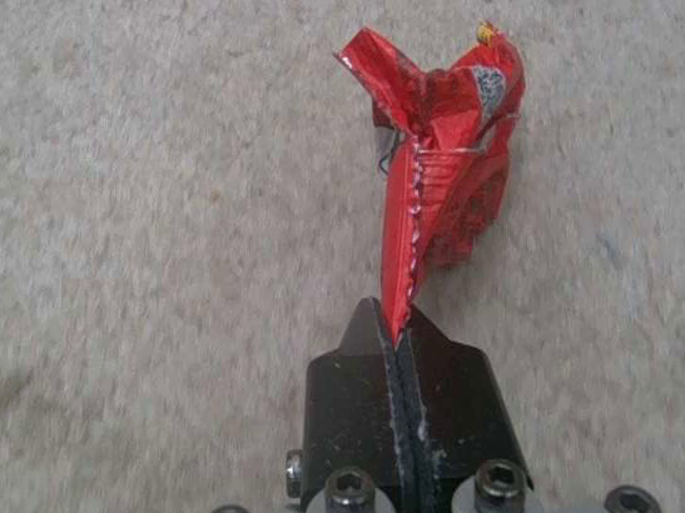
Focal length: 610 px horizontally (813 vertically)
The z-distance from the camera to the spot at pixel (531, 293) is 14.4cm.
The camera is separated from the spot at pixel (74, 25) by 18.3cm.
The vector from the spot at pixel (531, 293) to the crumpled red wrapper at (440, 153) has a length of 3.7cm.
From the lens, the crumpled red wrapper at (440, 153) is about 12.8cm away.
